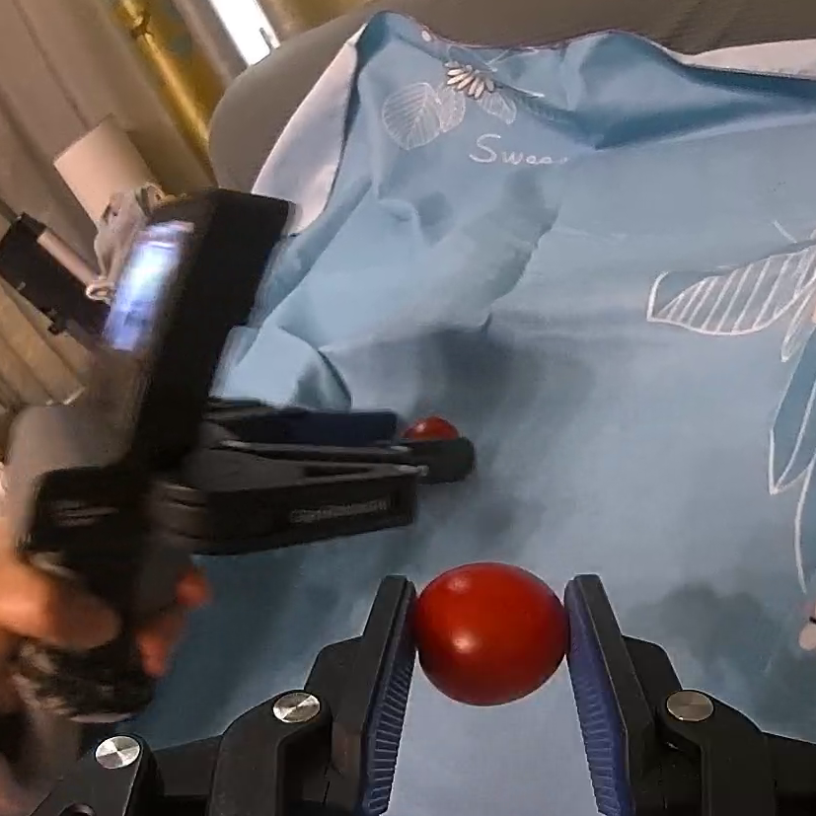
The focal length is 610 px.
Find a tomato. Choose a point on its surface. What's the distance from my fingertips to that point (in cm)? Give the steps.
Where the fingertips would meet: at (495, 603), depth ≈ 12.9 cm
Tomato: at (490, 630), depth ≈ 10.4 cm
Forward = object depth - fingertip depth = 10.4 - 12.9 = -2.5 cm
Right of the fingertips ≈ -0.1 cm
Down from the fingertips ≈ -0.2 cm
Distance = sqrt(forward^2 + right^2 + down^2) = sqrt((-2.5)^2 + (-0.1)^2 + (-0.2)^2) = 2.5 cm
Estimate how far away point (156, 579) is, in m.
0.17
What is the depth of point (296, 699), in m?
0.08
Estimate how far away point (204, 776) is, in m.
0.07
